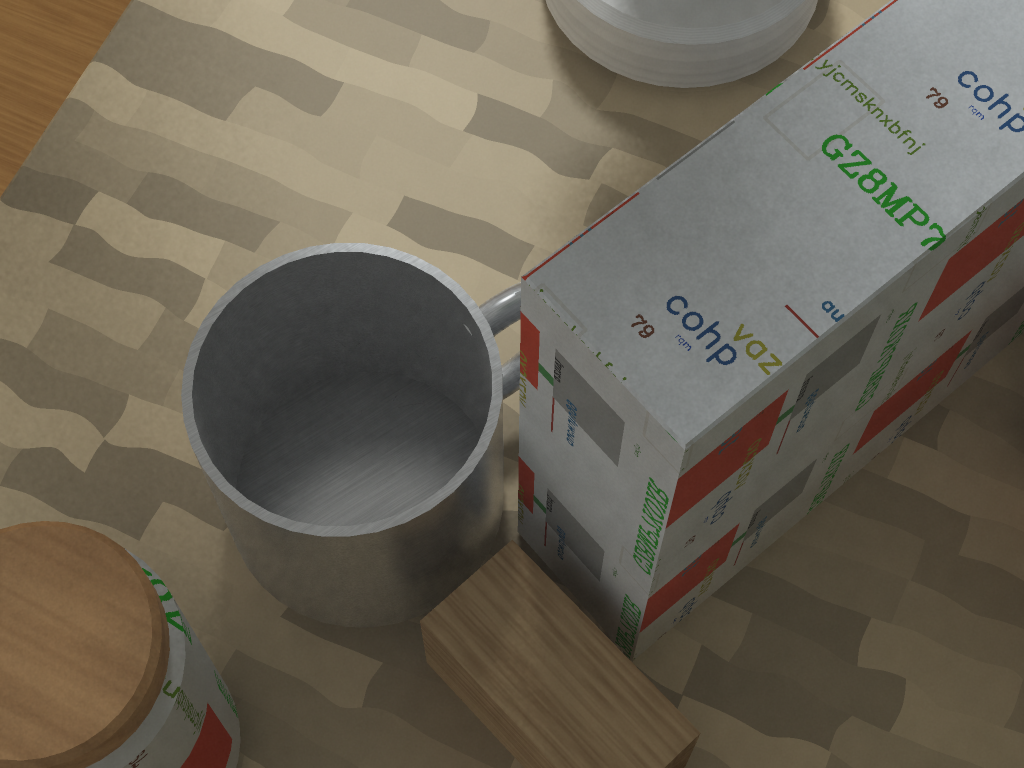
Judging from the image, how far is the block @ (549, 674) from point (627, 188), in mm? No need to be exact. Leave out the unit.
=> 196
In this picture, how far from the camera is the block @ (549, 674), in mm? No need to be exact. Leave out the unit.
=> 501
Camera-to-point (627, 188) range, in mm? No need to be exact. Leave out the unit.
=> 620
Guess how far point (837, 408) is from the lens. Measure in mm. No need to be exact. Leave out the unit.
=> 469
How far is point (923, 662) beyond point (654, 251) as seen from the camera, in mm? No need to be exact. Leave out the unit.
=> 147
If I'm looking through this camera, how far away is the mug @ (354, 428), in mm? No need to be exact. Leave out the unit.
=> 578
